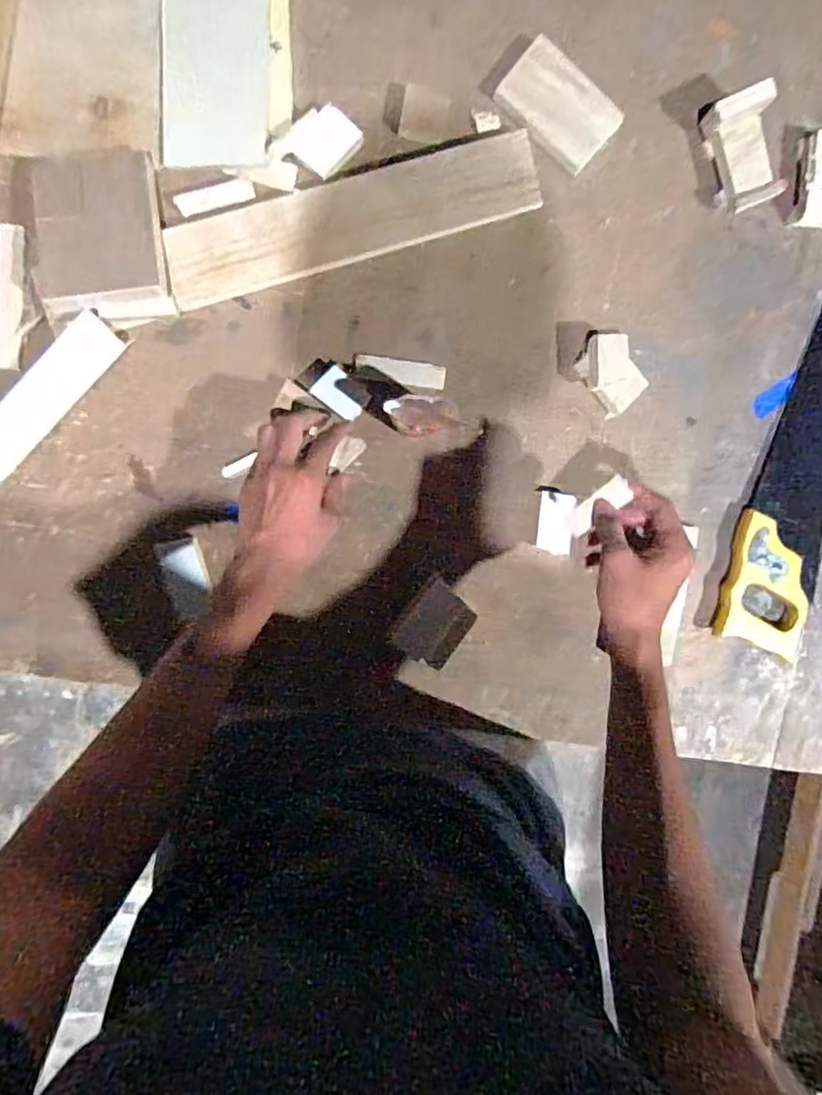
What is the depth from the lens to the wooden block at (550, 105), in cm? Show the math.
Opposite edges: (514, 63), (603, 148)
Actual size across the line of sight ~ 12.0 cm
Apparent size = sqrt((603 - 514)**2 + (148 - 63)**2) = 123 px
Focal length ~ 610 px
Distance = focal length * actual size / apparent size = 610 * 12.0 / 123 = 59.5 cm
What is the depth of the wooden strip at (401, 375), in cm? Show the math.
Opposite edges: (355, 364), (446, 377)
Actual size across the line of sight ~ 9.1 cm
Apparent size = sqrt((446 - 355)**2 + (377 - 364)**2) = 92 px
Distance = focal length * actual size / apparent size = 610 * 9.1 / 92 = 60.3 cm
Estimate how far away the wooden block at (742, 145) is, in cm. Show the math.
Opposite edges: (734, 92), (759, 205)
Actual size across the line of sight ~ 11.4 cm
Apparent size = sqrt((759 - 734)**2 + (205 - 92)**2) = 116 px
Distance = focal length * actual size / apparent size = 610 * 11.4 / 116 = 59.9 cm
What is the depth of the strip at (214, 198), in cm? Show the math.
Opposite edges: (176, 208), (253, 187)
Actual size across the line of sight ~ 7.6 cm
Apparent size = sqrt((253 - 176)**2 + (208 - 187)**2) = 80 px
Distance = focal length * actual size / apparent size = 610 * 7.6 / 80 = 58.0 cm
